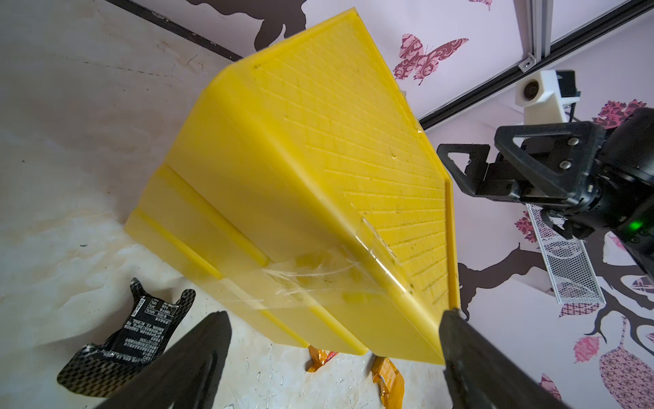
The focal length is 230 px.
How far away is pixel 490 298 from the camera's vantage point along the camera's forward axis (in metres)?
0.712

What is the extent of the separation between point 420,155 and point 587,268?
0.690 meters

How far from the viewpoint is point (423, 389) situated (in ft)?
1.625

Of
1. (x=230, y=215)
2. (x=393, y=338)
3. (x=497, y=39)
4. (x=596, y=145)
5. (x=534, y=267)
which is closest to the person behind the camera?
(x=230, y=215)

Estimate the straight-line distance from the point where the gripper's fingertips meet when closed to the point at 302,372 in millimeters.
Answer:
271

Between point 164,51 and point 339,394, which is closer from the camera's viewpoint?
point 164,51

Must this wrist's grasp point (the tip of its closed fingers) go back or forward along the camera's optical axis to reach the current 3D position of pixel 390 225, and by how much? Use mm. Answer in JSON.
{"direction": "forward", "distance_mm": 41}

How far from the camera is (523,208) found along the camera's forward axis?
670 millimetres

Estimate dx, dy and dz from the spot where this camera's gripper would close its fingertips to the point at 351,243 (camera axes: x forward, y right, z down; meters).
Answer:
(0.013, 0.010, -0.029)

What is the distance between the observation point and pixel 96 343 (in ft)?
0.610

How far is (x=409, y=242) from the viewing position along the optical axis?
0.147 meters

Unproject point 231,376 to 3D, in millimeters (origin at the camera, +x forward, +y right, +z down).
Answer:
(245, -105, 181)

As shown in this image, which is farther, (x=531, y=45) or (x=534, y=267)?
(x=534, y=267)

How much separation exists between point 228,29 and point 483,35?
1.900 ft

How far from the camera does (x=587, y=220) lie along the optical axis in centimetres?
25.5

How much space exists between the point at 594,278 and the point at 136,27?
40.31 inches

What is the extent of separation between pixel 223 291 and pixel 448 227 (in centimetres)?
22.3

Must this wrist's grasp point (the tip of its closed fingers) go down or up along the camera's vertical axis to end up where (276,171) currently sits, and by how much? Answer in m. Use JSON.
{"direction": "up", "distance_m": 0.060}

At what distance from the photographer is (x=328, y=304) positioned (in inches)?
6.22

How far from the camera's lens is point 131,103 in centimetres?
25.1

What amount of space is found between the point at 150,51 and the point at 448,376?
1.331 ft

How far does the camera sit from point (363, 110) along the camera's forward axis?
16.6 centimetres

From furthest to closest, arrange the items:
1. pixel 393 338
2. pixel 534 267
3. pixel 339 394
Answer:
1. pixel 534 267
2. pixel 339 394
3. pixel 393 338

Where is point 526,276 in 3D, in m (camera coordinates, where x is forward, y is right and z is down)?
(0.660, 0.567, 0.219)

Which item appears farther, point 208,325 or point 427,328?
point 427,328

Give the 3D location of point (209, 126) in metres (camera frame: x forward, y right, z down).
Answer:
(0.096, -0.050, -0.027)

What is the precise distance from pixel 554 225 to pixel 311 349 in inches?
14.22
